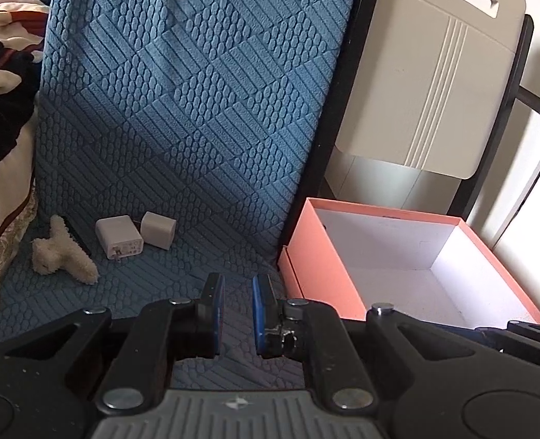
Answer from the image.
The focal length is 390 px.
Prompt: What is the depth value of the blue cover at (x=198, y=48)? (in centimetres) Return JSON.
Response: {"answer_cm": 42.6}

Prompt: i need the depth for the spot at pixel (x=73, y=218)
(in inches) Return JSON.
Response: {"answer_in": 20.2}

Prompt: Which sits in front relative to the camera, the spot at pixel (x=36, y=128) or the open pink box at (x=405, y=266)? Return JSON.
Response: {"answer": "spot at pixel (x=36, y=128)"}

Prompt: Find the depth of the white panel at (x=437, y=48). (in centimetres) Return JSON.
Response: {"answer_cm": 49.0}

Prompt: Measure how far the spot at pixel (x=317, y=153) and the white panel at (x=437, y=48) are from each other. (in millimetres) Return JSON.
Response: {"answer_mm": 242}

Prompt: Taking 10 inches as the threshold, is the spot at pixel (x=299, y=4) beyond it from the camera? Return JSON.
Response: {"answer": true}

